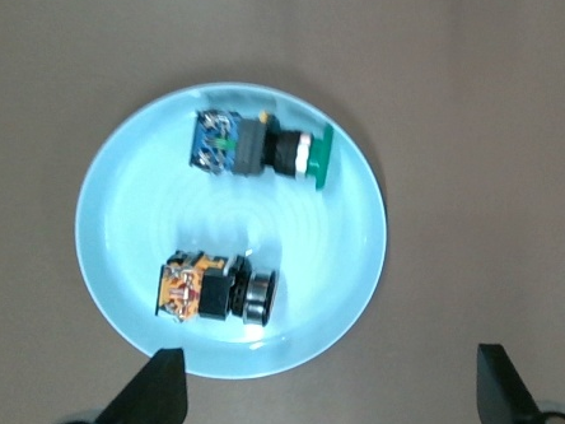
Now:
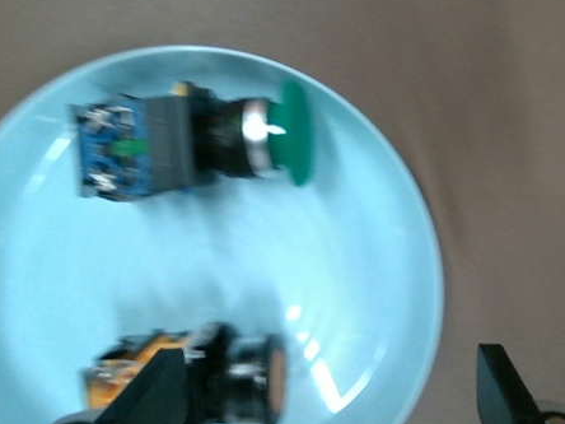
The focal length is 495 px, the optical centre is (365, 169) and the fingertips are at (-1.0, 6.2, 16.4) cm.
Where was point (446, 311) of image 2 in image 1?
[379, 283]
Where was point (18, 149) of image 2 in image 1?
[147, 121]
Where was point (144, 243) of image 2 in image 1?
[206, 197]
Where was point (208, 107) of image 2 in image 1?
[276, 131]
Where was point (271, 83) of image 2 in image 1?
[315, 124]
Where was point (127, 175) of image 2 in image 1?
[218, 159]
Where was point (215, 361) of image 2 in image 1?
[241, 279]
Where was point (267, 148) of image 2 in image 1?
[306, 165]
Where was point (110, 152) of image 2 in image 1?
[211, 143]
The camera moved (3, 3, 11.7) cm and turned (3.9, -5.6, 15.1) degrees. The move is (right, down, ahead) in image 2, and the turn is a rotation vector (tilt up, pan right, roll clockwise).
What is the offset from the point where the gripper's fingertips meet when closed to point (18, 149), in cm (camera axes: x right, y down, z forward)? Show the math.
Same point in image 1: (147, 121)
Lens distortion: small
With the camera's turn undone = (147, 121) rotated by (-3.9, 5.6, -15.1) degrees = (202, 206)
Shift in x = 202 - 18 = 184 px
Pixels from centre = 202 - 365 = -163 px
Depth = (focal length * move right - pixels from centre * move ahead) / shift = (495 * 3 - (-163) * 11.7) / 184 = (1485 - (-1907.1)) / 184 = 3392.1 / 184 = 18.4 cm
Right of the camera ≈ -13.1 cm
Down from the camera ≈ -0.8 cm
From the fingertips = (right, down, depth) - fingertips = (-13.1, -0.8, 18.4) - (-1.0, 6.2, 16.4) = (-12.1, -7.0, 2.0) cm
If I closed now, would that point be between the fingertips? no
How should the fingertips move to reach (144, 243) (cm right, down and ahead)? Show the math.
Same point in image 1: (206, 197)
Lens distortion: small
With the camera's turn undone = (206, 197) rotated by (-3.9, 5.6, -15.1) degrees = (273, 263)
Shift in x = 273 - 144 = 129 px
Pixels from centre = 273 - 365 = -92 px
Depth = (focal length * move right - pixels from centre * move ahead) / shift = (495 * 3 - (-92) * 11.7) / 129 = (1485 - (-1076.4)) / 129 = 2561.4 / 129 = 19.9 cm
Right of the camera = (x - centre x) * depth / focal length = (144 - 365) * 19.9 / 495 = -8.9 cm
Down from the camera = (y - centre y) * depth / focal length = (243 - 169) * 19.9 / 495 = 3.0 cm
From the fingertips = (right, down, depth) - fingertips = (-8.9, 3.0, 19.9) - (-1.0, 6.2, 16.4) = (-7.9, -3.2, 3.5) cm
If I closed now, would that point be between the fingertips? no
